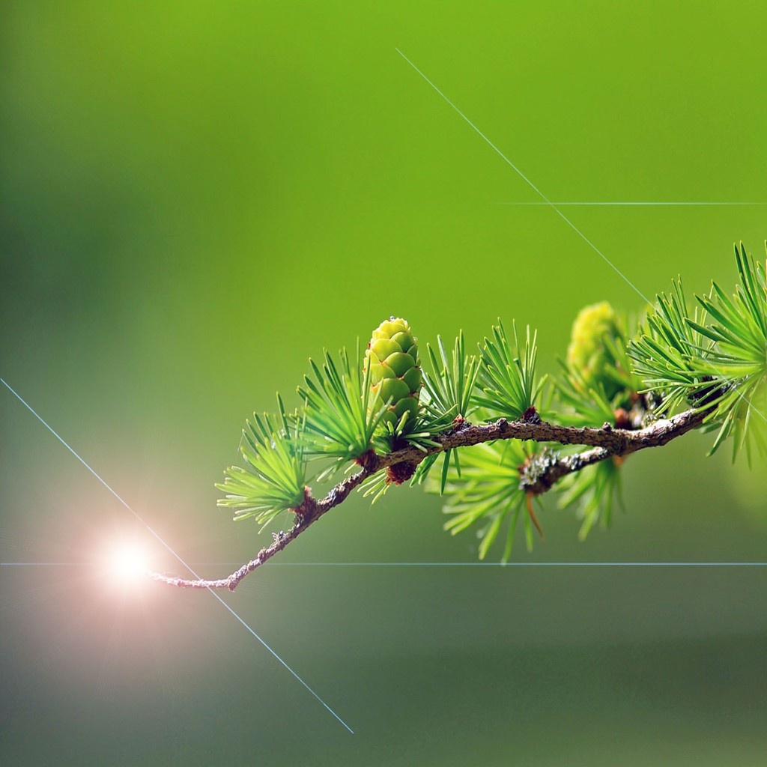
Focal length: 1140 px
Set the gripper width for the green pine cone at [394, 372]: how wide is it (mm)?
13 mm
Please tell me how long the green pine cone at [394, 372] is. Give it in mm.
29 mm
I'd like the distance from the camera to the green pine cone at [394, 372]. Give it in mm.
292 mm
